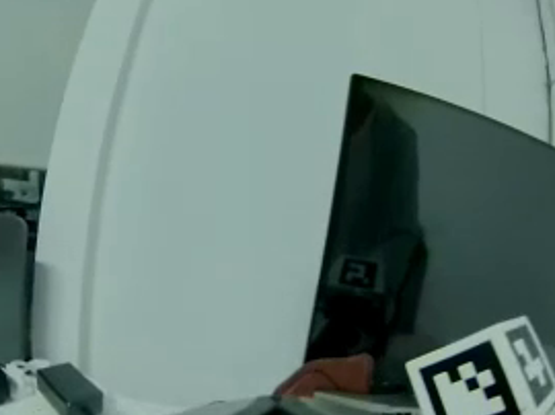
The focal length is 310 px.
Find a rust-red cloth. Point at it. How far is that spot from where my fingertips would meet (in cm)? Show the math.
Where the fingertips would meet: at (300, 388), depth ≈ 11.0 cm
Rust-red cloth: at (352, 372), depth ≈ 27.3 cm
Ahead = object depth − fingertip depth = 27.3 − 11.0 = 16.3 cm
Right of the fingertips ≈ 6.0 cm
Down from the fingertips ≈ 6.5 cm
Distance = √(ahead² + right² + down²) = √(16.3² + 6.0² + 6.5²) = 18.5 cm
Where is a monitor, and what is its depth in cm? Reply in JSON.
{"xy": [461, 227], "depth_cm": 32.5}
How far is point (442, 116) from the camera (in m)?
0.31
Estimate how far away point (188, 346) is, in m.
0.53
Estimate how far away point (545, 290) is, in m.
0.35
